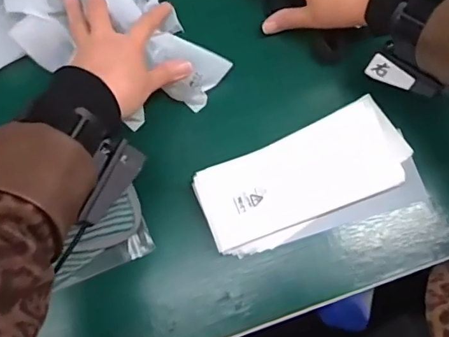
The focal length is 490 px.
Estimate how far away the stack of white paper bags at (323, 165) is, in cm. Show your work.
Endpoints: (208, 226), (408, 144)
Real size ≈ 19.8 cm
Size in the image = √((408 - 208)² + (226 - 144)²) = 216 px
Distance from the camera = focal length × real size / size in the image = 490 × 19.8 / 216 = 44.9 cm
